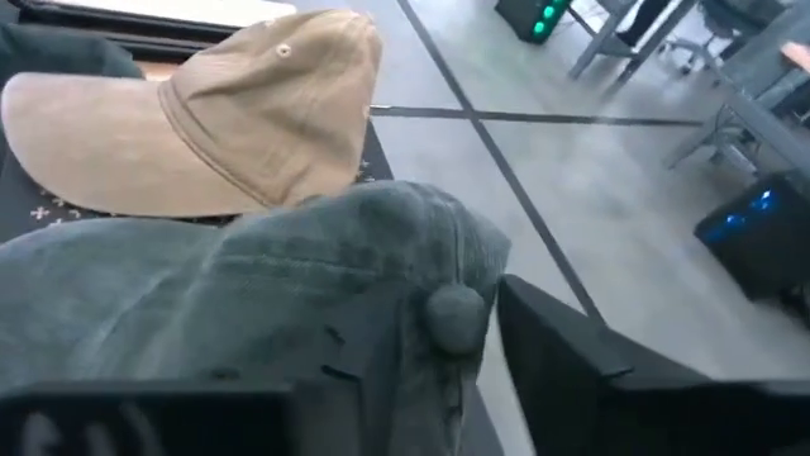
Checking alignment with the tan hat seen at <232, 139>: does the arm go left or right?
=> left
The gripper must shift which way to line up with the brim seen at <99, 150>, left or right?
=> left
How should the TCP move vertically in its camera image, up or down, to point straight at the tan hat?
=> up
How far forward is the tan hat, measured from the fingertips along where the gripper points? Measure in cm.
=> 14.8
